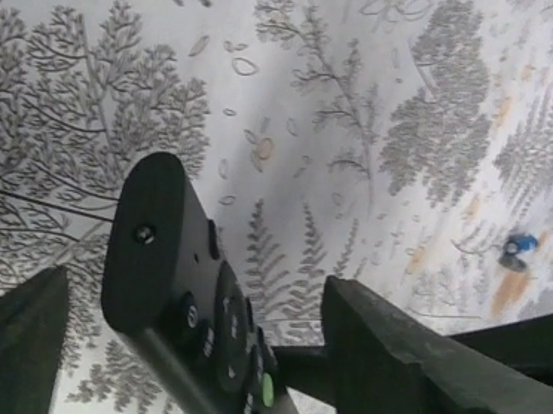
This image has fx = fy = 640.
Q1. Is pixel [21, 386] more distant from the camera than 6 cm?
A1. yes

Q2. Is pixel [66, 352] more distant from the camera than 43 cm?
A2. no

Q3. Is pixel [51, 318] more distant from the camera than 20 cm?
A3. no

